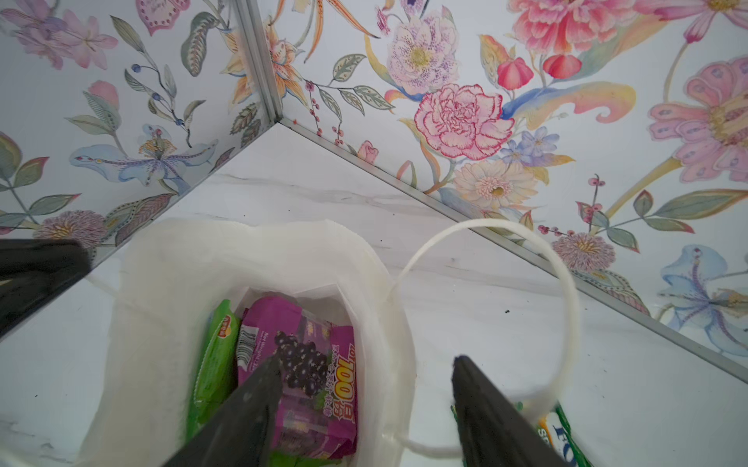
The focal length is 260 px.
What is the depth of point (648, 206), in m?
0.371
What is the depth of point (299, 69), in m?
0.543
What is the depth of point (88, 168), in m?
0.416
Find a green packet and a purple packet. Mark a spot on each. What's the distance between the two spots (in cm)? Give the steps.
Green packet: at (213, 364), depth ≈ 24.7 cm
Purple packet: at (308, 364), depth ≈ 29.5 cm
Difference across the image ≈ 8.3 cm
Depth difference = 29.5 - 24.7 = 4.8 cm
Distance = √(difference across the image² + depth difference²) = √(8.3² + 4.8²) = 9.6 cm
